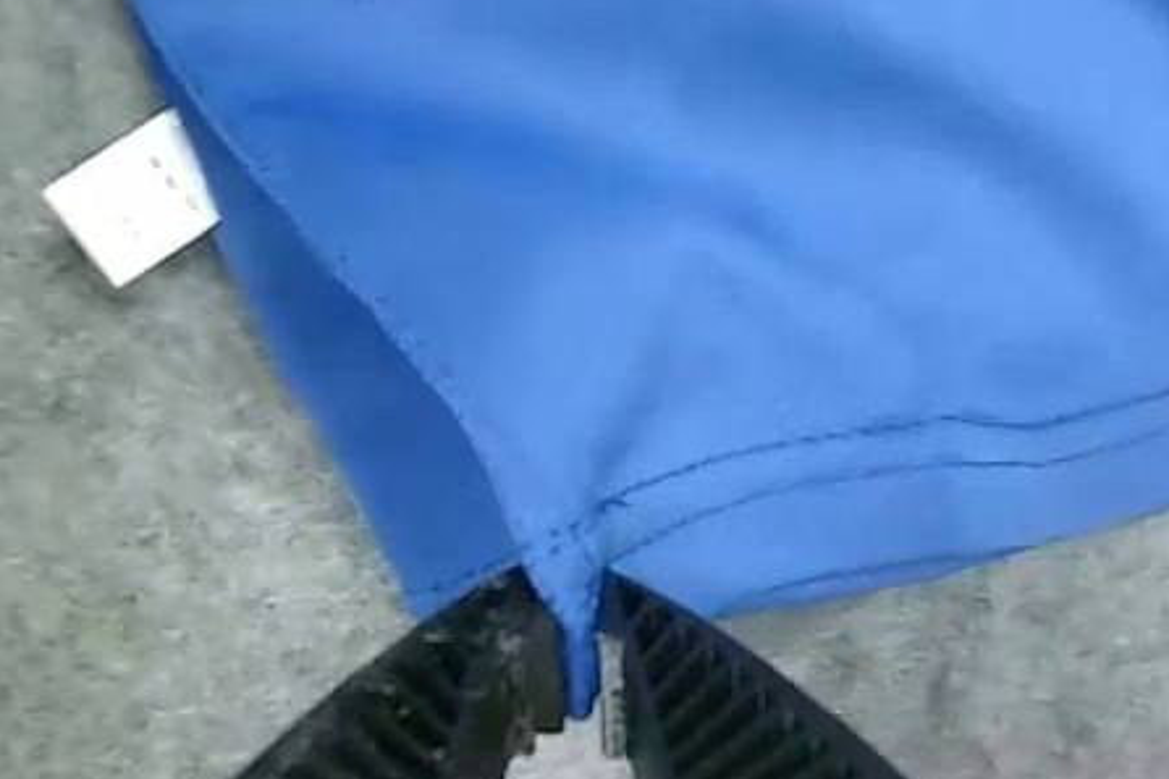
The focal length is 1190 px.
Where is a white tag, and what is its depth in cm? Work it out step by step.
Position in the image: (129, 195)
Edge pixels: (77, 241), (198, 163)
Span in the image = √((198 - 77)² + (241 - 163)²) = 144 px
True span ≈ 1.7 cm
Depth = focal length × true span / span in the image = 1190 × 1.7 / 144 = 14.0 cm
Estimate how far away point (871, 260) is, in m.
0.159
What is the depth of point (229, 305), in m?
0.157
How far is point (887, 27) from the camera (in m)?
0.149
